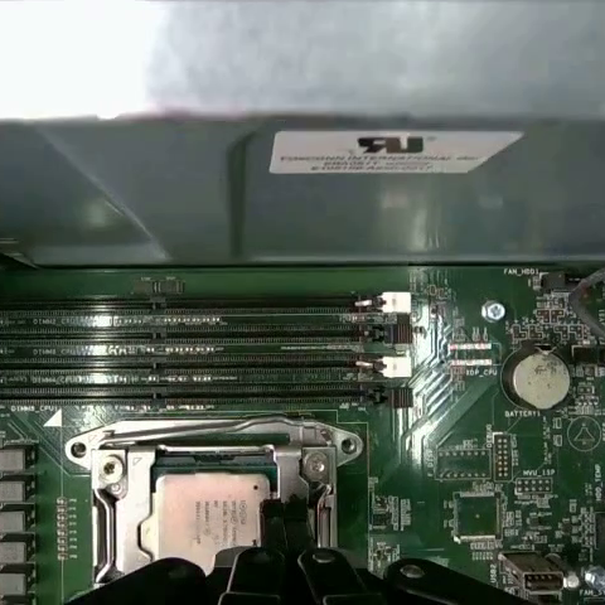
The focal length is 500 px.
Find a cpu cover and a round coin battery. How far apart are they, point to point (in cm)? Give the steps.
Cpu cover: pixel (138, 494), depth: about 16.7 cm
Round coin battery: pixel (537, 378), depth: about 17.0 cm
Offset across the image: about 14.2 cm
Depth offset = 17.0 - 16.7 = 0.3 cm
Straight-line distance = sqrt(offset across the image^2 + depth offset^2) = sqrt(14.2^2 + 0.3^2) = 14.2 cm
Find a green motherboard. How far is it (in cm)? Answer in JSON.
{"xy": [473, 480], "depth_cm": 17.5}
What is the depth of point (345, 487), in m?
0.174
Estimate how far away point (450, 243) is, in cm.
13.6
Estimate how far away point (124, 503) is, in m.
0.167
